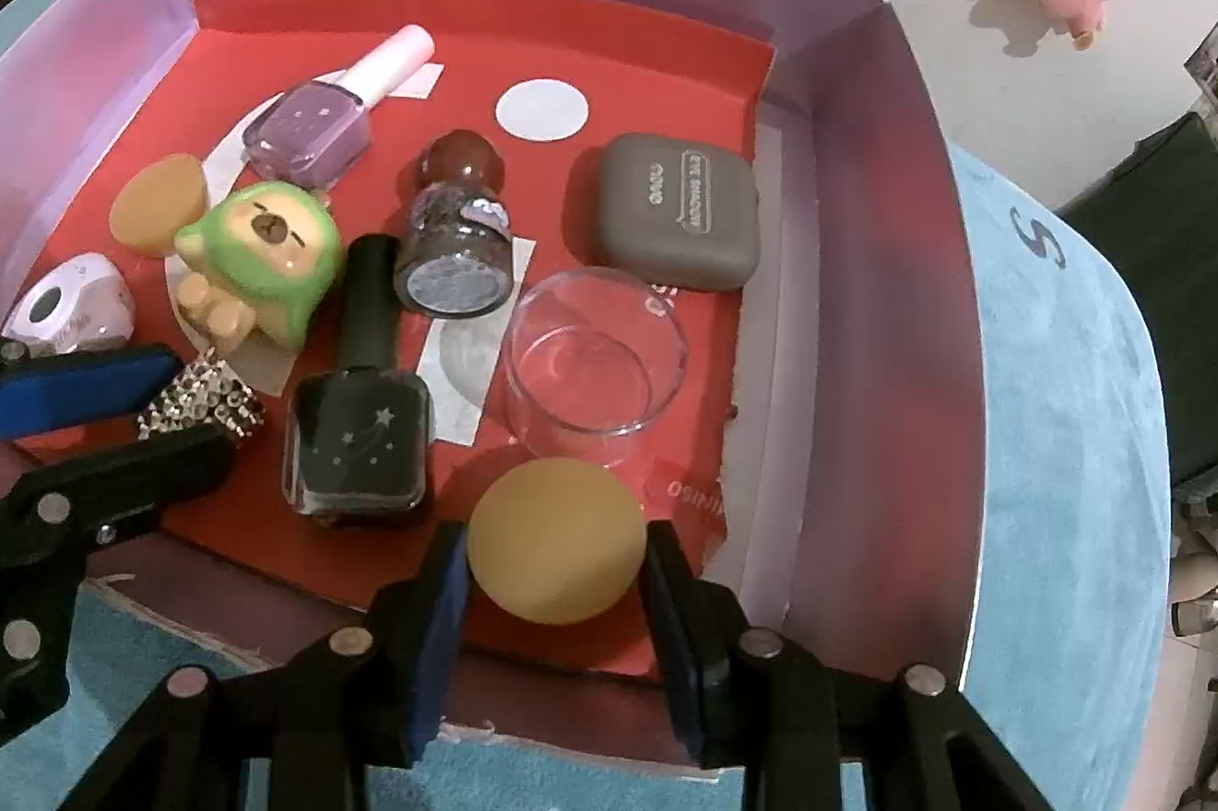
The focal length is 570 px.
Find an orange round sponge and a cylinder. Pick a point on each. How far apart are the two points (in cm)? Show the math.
Orange round sponge: pixel (558, 543), depth ≈ 11.3 cm
Cylinder: pixel (203, 405), depth ≈ 12.2 cm
Offset in the image plane ≈ 9.3 cm
Depth offset = 12.2 − 11.3 = 0.9 cm
Straight-line distance = √(offset in the image plane² + depth offset²) = √(9.3² + 0.9²) = 9.3 cm
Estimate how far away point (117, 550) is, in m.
0.101
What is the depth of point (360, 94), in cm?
16.2
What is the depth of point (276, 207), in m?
0.125
